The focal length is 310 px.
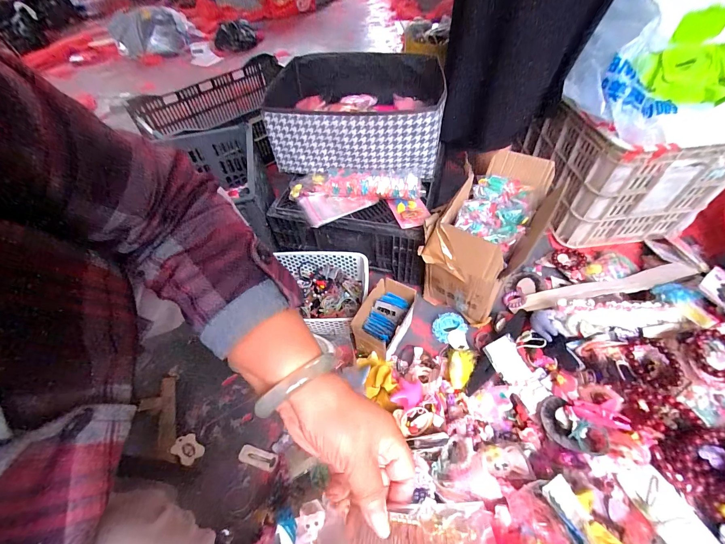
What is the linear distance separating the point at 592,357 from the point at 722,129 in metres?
0.53

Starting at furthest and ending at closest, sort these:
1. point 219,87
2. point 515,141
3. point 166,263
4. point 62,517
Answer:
point 219,87 > point 515,141 > point 166,263 > point 62,517

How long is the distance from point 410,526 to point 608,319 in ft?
2.12

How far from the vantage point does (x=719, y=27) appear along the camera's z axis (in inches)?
22.73

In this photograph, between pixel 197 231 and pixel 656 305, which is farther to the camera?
pixel 656 305

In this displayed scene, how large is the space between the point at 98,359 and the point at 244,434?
1.708 feet

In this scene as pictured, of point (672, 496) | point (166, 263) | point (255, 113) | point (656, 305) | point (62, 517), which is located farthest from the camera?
point (255, 113)

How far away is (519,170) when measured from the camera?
725mm

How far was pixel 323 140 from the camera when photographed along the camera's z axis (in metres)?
0.74

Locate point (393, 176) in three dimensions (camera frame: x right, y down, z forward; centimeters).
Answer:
(7.5, -23.2, 76.5)

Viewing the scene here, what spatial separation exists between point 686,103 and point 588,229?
1.002 ft

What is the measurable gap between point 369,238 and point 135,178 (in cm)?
55.7

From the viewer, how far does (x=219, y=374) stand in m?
0.73

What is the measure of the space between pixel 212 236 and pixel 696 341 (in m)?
0.77

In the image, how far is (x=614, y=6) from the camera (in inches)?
24.49

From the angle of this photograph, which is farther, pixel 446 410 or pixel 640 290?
pixel 640 290

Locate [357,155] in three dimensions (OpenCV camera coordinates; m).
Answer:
(-0.011, -0.281, 0.756)

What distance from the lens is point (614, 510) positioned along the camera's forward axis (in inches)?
18.90

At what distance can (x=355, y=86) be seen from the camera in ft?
3.36

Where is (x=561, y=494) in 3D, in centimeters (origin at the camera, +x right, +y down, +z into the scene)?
(30.5, 33.9, 48.0)

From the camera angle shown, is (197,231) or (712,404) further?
(712,404)

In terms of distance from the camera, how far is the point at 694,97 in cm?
62.3

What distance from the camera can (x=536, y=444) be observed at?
57.3 centimetres
